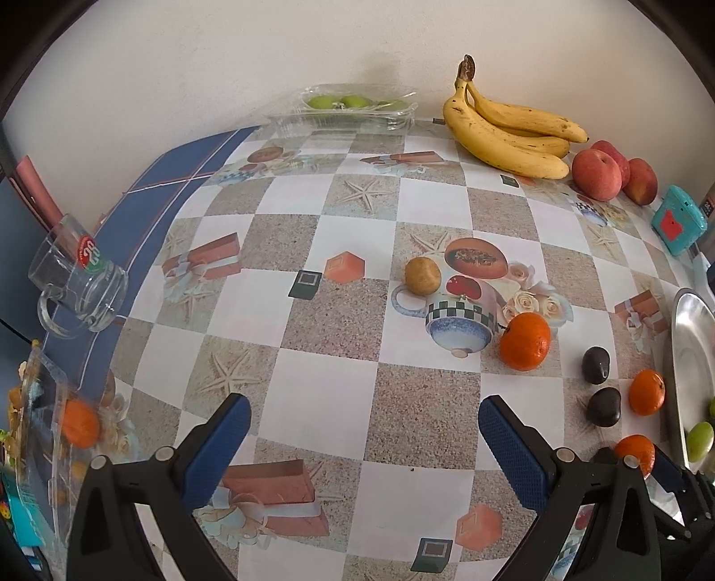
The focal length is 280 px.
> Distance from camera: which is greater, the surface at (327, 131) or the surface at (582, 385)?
the surface at (327, 131)
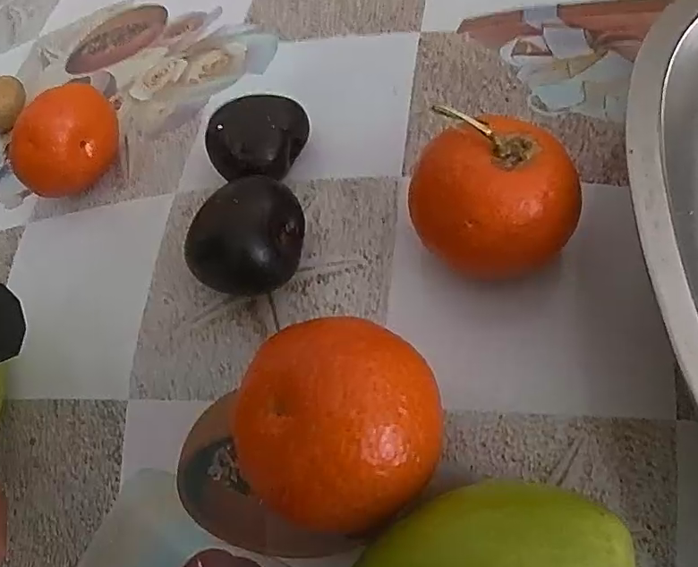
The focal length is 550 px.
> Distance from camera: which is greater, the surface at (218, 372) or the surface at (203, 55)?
the surface at (203, 55)
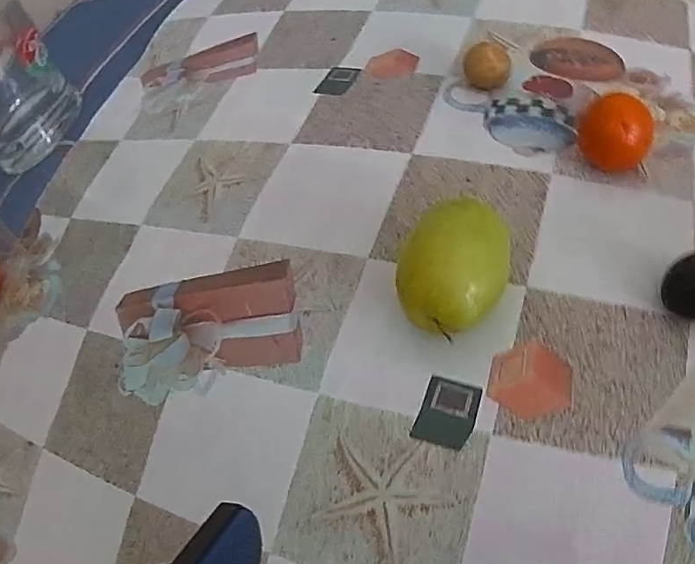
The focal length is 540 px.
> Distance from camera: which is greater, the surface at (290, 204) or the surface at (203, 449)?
the surface at (290, 204)
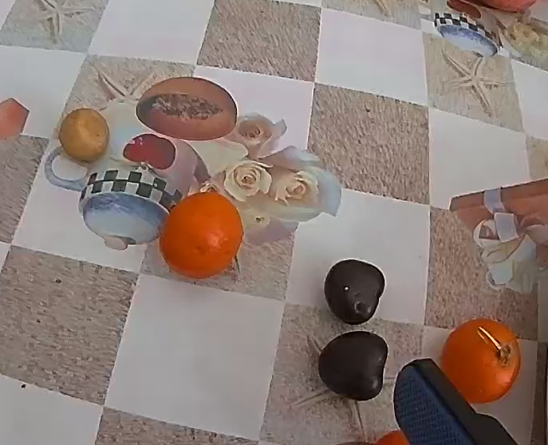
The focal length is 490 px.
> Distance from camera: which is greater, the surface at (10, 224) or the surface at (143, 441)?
the surface at (10, 224)
